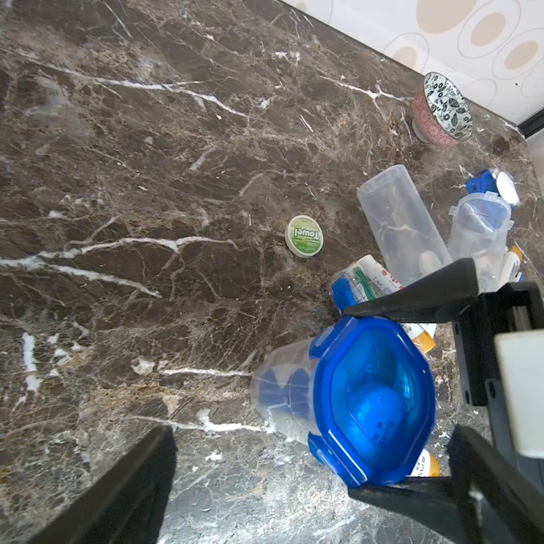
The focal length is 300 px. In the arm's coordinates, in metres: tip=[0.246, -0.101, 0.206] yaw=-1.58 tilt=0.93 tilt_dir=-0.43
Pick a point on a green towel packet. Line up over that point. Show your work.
Green towel packet: pixel (304, 235)
Going straight down, the gripper lands at: (199, 410)
Gap right in the picture ≈ 0.091 m
Gap up in the picture ≈ 0.169 m
Picture right, in the arm's axes = (cos(yaw), sin(yaw)) = (cos(-1.58), sin(-1.58)) = (-0.009, -1.000)
Picture up, in the arm's axes = (-sin(yaw), cos(yaw)) = (1.000, -0.009)
Move = gap right × picture right + gap up × picture up = 0.091 × (-0.009, -1.000) + 0.169 × (1.000, -0.009) = (0.168, -0.093) m
Target = tip + move = (0.246, -0.101) + (0.168, -0.093) = (0.414, -0.194) m
Distance to move = √(0.168² + (-0.093)²) = 0.192 m
Already lined up (within 0.02 m)? 0.192 ≥ 0.02, so no
